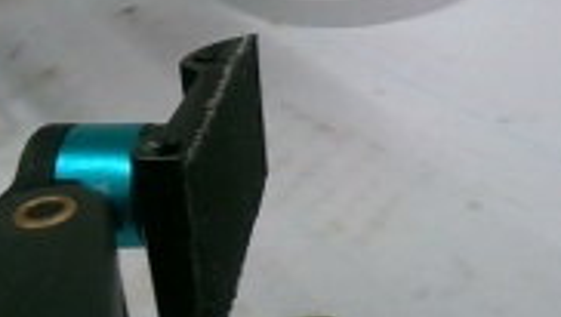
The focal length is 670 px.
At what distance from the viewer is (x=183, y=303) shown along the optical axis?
8.5cm

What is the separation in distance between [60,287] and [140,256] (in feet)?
0.53

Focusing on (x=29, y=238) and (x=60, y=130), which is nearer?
(x=29, y=238)

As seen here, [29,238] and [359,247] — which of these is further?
[359,247]

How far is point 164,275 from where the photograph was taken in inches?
3.30

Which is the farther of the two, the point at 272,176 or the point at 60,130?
the point at 272,176

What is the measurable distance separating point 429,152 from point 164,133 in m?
0.16

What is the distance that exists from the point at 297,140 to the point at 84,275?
0.605ft

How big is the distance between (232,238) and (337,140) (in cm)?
15.2

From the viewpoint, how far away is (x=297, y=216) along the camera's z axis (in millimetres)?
223

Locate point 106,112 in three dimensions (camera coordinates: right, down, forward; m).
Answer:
(-0.068, -0.019, 0.279)

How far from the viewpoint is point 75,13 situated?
0.34 m

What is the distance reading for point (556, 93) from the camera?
24.1 centimetres

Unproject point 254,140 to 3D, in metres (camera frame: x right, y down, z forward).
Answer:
(-0.004, -0.003, 0.109)

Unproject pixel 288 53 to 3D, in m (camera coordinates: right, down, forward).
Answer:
(0.004, -0.045, 0.286)

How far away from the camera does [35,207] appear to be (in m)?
0.08

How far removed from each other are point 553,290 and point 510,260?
16mm

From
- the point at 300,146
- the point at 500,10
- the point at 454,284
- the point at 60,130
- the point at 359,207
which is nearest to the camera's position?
the point at 60,130

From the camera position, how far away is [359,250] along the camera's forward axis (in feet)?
0.69

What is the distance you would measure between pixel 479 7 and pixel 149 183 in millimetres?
240

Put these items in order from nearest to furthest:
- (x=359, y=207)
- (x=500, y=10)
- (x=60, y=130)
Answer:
(x=60, y=130)
(x=359, y=207)
(x=500, y=10)

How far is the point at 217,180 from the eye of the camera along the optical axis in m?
0.09

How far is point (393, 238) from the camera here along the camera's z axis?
21.0 cm
